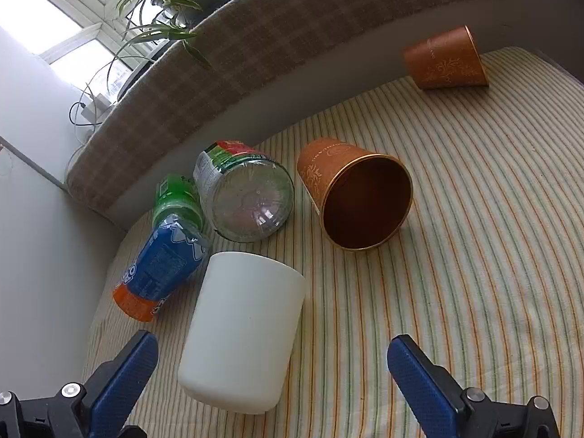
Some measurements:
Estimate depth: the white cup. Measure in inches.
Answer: Somewhere near 6.3 in.
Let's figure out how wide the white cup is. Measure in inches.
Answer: My estimate is 2.7 in.
